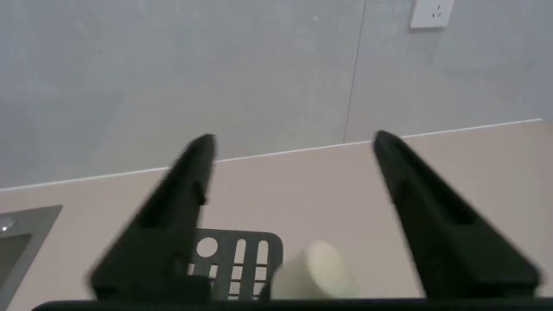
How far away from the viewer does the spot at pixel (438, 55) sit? 62 centimetres
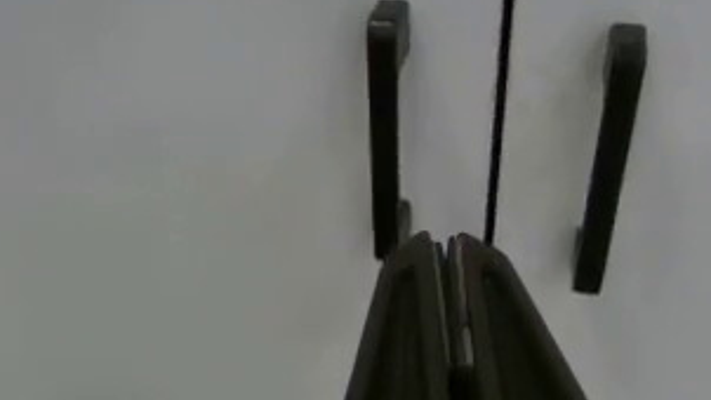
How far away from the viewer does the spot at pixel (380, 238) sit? 32 centimetres
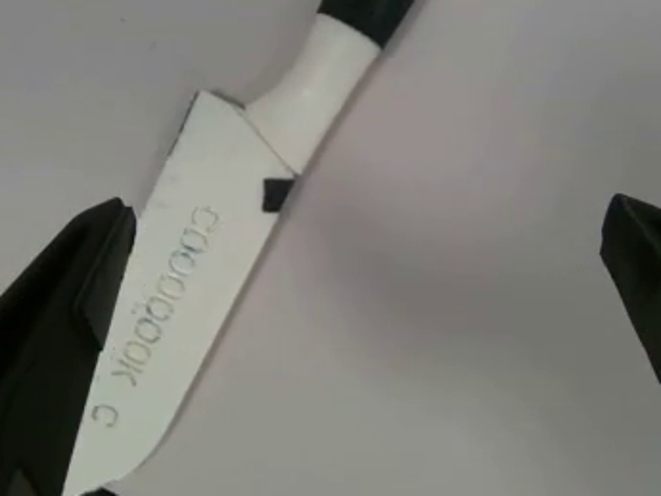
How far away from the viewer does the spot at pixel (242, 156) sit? 22 centimetres
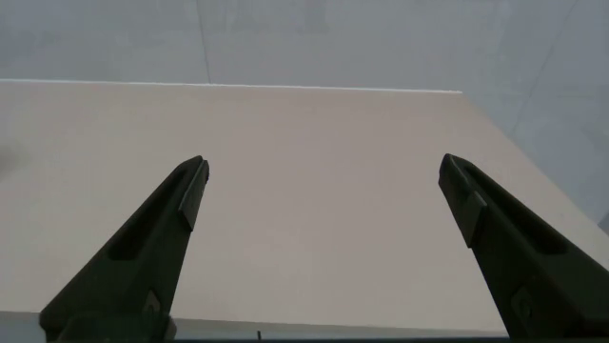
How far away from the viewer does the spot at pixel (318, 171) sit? 49 centimetres
